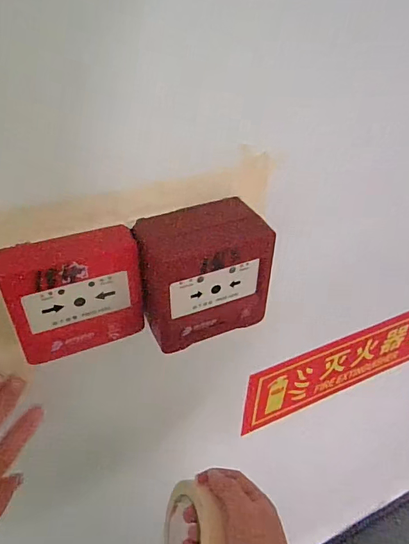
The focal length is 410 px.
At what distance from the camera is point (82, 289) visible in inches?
11.14

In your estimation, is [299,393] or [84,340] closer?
[84,340]

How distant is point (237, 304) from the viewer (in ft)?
1.047

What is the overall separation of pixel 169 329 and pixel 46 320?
0.277ft

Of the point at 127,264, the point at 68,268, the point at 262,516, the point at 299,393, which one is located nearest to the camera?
the point at 68,268

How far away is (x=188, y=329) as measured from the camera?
1.007 ft

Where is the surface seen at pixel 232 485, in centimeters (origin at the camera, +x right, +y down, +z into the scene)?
(2.7, 20.7, 40.2)

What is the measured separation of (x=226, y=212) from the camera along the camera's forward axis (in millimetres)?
303

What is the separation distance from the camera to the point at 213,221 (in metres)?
0.292

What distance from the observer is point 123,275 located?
0.948 feet

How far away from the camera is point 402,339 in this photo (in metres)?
0.647

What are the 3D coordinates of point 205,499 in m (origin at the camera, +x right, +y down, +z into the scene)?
(0.001, 0.219, 0.398)

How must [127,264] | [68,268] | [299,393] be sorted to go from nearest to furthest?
[68,268] < [127,264] < [299,393]

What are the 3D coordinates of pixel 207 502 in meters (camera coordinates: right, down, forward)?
(0.003, 0.220, 0.397)

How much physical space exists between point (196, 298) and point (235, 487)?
218 mm

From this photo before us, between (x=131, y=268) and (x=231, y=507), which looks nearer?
(x=131, y=268)

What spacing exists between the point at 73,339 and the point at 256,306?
5.52 inches

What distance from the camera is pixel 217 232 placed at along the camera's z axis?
0.282 m

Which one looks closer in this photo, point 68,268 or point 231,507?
point 68,268

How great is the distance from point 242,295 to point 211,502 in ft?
0.718

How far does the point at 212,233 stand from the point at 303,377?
0.363 meters

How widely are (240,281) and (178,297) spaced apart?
5.0cm

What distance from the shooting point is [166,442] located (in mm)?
1193
